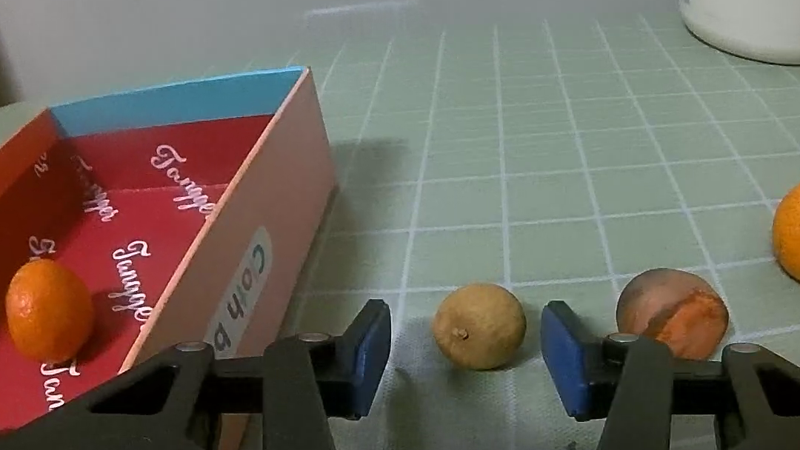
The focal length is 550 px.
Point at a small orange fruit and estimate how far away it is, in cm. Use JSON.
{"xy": [48, 309], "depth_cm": 15.4}
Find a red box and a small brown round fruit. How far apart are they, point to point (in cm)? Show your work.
Red box: pixel (259, 262), depth ≈ 16.8 cm
Small brown round fruit: pixel (481, 326), depth ≈ 14.9 cm
Difference in the image plane ≈ 7.2 cm
Depth difference = 16.8 - 14.9 = 1.9 cm
Straight-line distance = √(difference in the image plane² + depth difference²) = √(7.2² + 1.9²) = 7.4 cm
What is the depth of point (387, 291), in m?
0.194
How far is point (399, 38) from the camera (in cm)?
40.4
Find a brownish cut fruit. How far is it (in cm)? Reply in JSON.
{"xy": [672, 313], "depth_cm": 13.7}
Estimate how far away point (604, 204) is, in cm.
22.1
